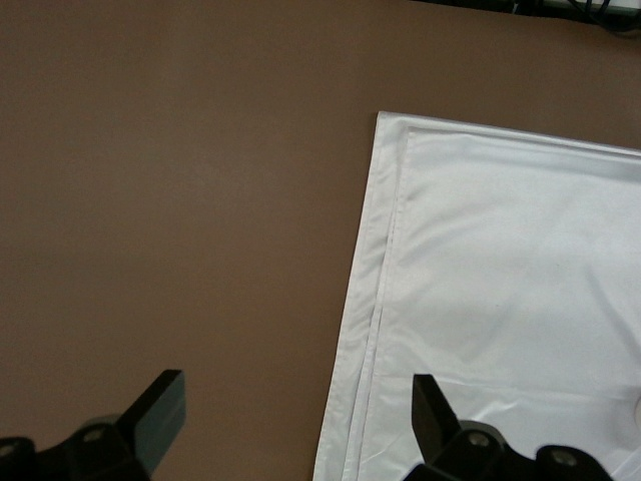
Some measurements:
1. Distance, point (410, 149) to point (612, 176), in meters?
Approximately 0.283 meters.
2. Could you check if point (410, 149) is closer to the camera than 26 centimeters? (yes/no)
No
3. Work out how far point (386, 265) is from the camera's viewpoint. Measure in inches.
That's 21.6 inches.
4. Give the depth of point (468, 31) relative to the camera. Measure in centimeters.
Maybe 52.5 centimeters.
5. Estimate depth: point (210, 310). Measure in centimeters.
The depth is 56.3 centimeters.
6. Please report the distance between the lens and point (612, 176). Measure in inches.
21.0 inches.
